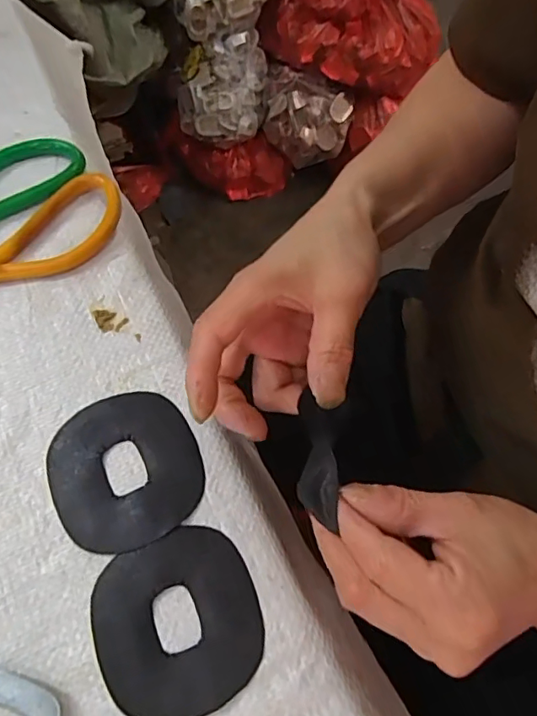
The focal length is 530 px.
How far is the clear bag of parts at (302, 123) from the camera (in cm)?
114.2
